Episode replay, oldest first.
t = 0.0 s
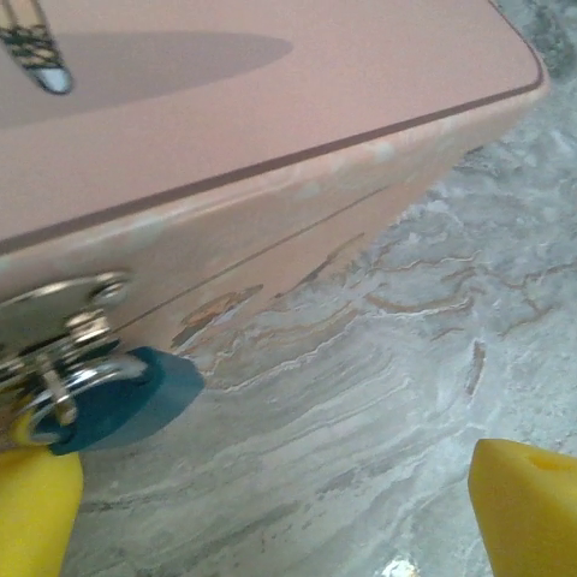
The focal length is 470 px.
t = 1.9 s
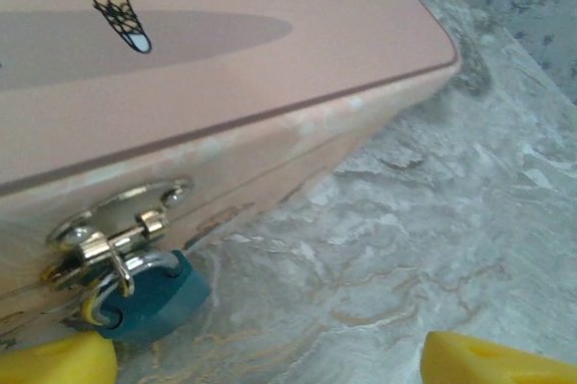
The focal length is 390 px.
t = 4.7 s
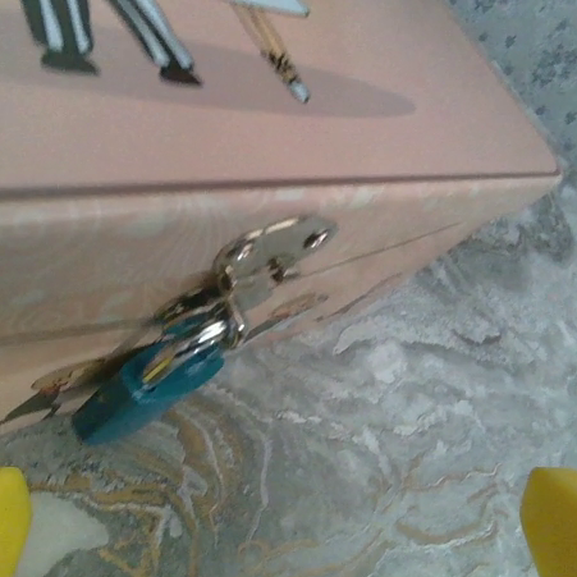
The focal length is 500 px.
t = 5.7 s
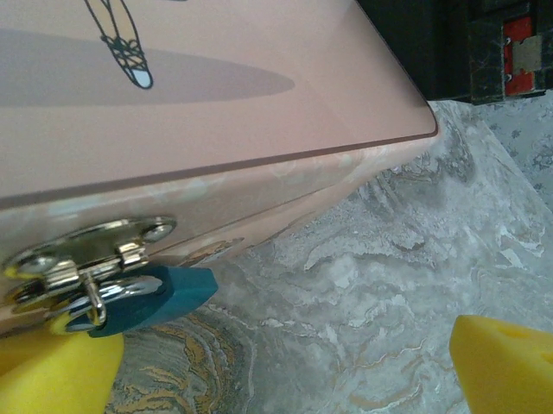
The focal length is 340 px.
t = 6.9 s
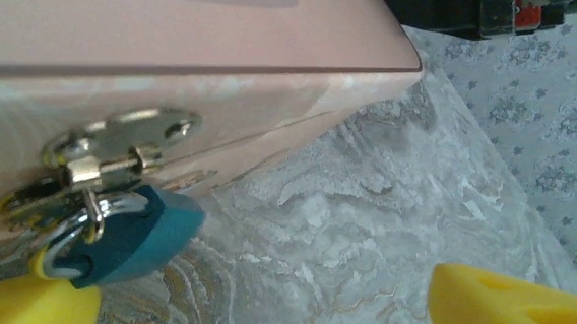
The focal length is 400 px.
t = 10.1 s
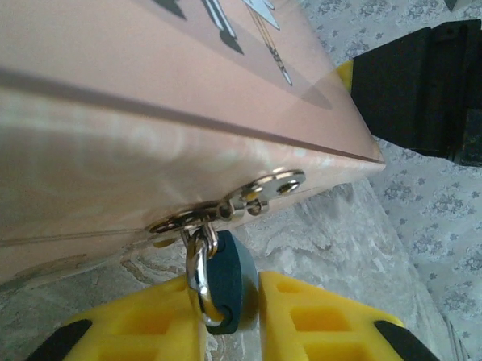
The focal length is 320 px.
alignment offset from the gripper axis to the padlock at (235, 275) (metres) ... 0.001 to the right and 0.010 up
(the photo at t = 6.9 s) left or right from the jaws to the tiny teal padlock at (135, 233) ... left
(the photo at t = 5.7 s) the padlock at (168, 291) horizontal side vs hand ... left
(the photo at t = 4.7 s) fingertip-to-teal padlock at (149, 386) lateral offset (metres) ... 0.024 to the left
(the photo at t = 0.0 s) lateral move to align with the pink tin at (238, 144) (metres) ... 0.005 to the left
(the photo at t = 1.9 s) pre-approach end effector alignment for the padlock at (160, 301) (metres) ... 0.026 to the left and 0.011 up
